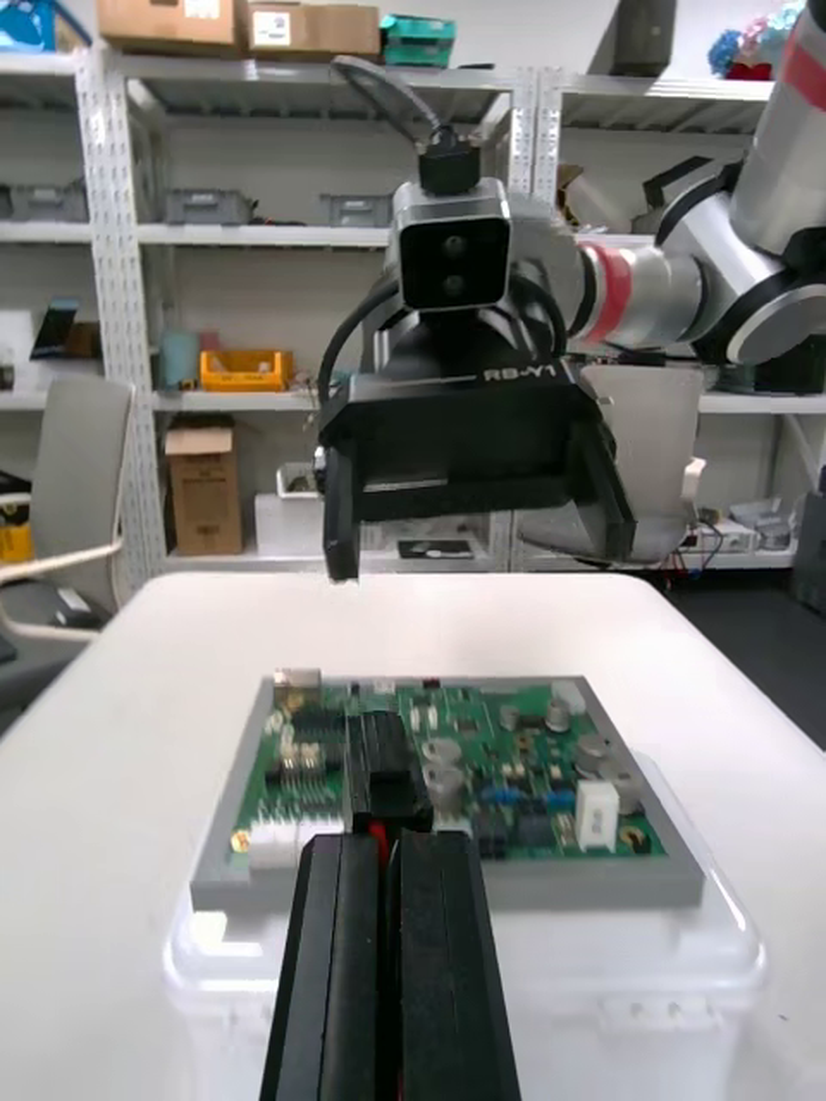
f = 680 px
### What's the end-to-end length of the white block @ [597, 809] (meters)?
0.024 meters

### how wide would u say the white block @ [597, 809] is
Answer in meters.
0.015 meters

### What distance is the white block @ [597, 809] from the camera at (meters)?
0.257 meters

